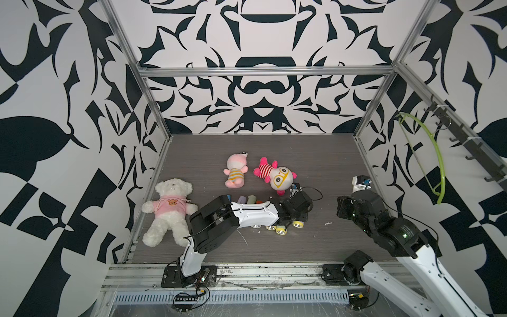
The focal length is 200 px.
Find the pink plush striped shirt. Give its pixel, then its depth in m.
(236, 163), 1.006 m
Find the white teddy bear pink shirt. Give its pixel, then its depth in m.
(170, 210), 0.839 m
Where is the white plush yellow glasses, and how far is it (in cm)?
(280, 178), 94.3 cm
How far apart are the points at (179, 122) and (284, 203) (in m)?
0.821
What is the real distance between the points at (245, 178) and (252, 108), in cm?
40.2
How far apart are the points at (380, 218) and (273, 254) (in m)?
0.460
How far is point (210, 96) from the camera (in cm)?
106.6
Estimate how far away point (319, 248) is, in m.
0.825
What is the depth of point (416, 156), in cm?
80.4
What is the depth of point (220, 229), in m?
0.475
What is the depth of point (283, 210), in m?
0.672
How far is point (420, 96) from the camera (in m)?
0.774
